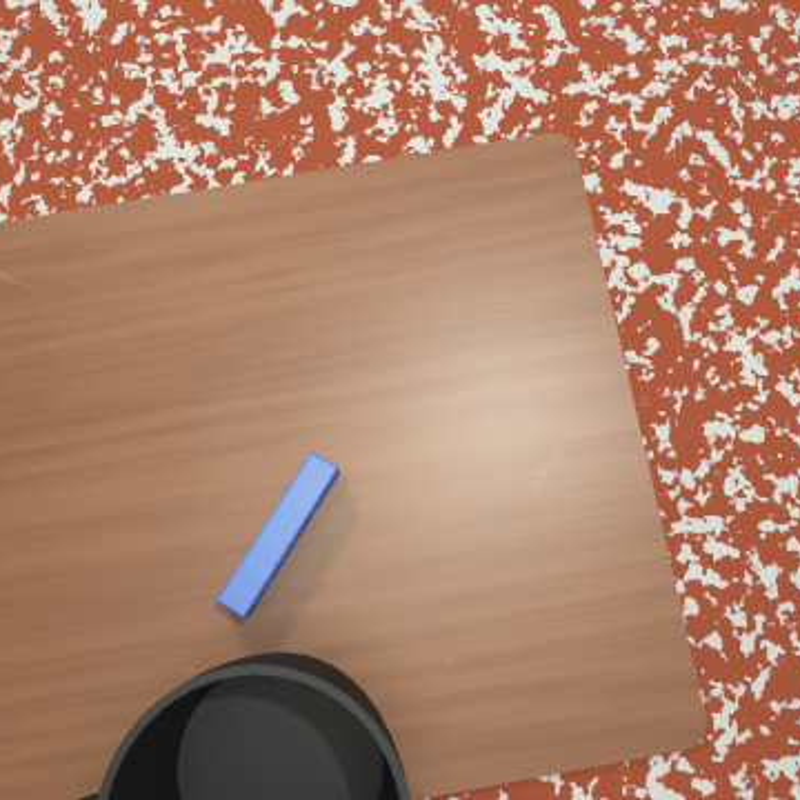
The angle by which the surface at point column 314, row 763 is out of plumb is 90 deg.
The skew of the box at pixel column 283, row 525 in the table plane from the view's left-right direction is 58 deg.
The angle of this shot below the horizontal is 80 deg.
